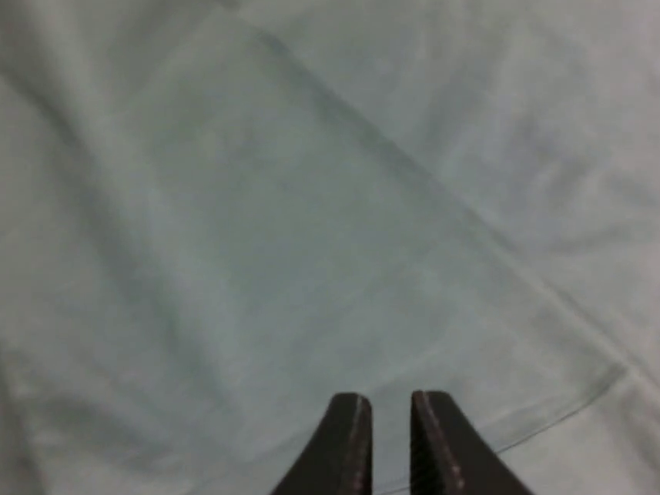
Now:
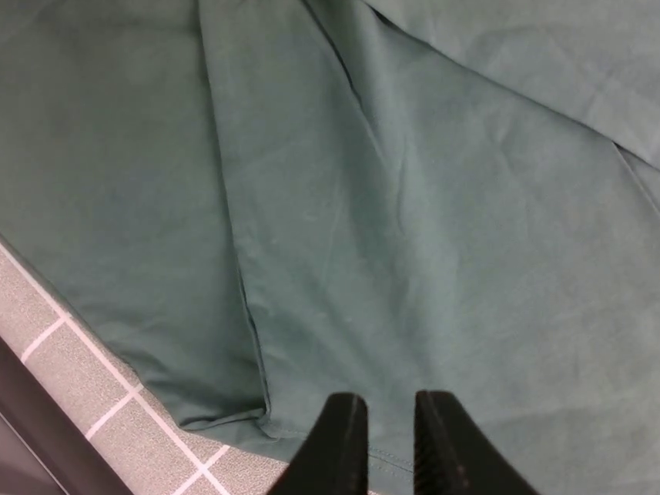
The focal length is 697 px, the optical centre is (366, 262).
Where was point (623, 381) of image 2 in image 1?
[426, 341]
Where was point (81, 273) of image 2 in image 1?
out of view
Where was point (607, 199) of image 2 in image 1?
[352, 171]
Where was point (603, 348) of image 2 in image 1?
[396, 315]
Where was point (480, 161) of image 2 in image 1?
[219, 174]
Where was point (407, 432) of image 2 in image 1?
[223, 469]
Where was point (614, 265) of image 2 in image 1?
[379, 231]
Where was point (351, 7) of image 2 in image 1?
[49, 70]
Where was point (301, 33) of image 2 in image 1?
[7, 110]
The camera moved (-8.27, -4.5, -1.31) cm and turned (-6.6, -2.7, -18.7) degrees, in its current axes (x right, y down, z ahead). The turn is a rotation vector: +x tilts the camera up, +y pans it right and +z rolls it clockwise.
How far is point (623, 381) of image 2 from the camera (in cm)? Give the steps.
Match in image 1: (426, 341)
Lens distortion: small
With the camera's turn undone = (426, 341) rotated by (6.6, 2.7, 18.7) degrees = (443, 282)
Shift in x = 443 - 623 = -180 px
Pixels from centre = 443 - 366 = 77 px
Depth = (focal length * move right - pixels from centre * move ahead) / shift = (697 * (-8.27) - 77 * (-1.31)) / (-180) = (-5764.19 - (-100.87)) / (-180) = -5663.32 / (-180) = 31.5 cm
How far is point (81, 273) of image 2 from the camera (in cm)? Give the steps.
Match in image 1: out of view, so can't triangulate
Estimated depth ≈ 33.0 cm
